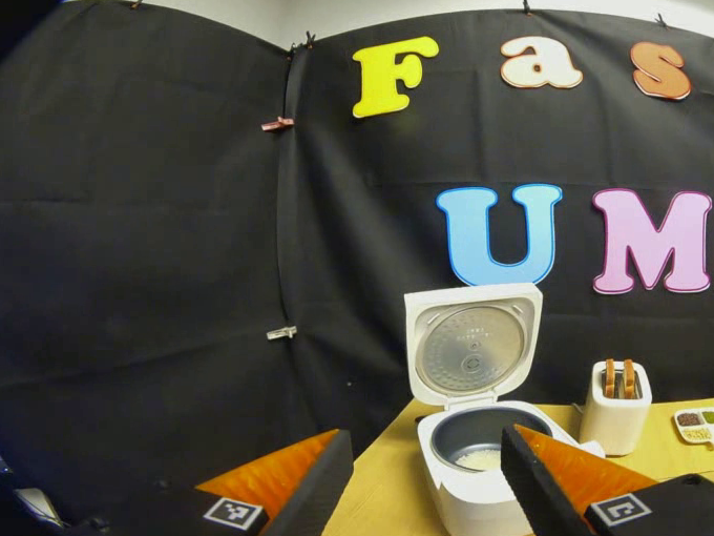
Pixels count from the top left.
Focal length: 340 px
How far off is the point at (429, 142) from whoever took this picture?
The estimated depth of the point at (429, 142) from the camera is 86.8 cm.
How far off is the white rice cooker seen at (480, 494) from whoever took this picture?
The estimated depth of the white rice cooker seen at (480, 494) from the camera is 29.1 cm.
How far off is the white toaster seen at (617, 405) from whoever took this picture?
The estimated depth of the white toaster seen at (617, 405) from the camera is 42.9 cm.
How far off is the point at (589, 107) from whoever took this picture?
The estimated depth of the point at (589, 107) from the camera is 64.3 cm.
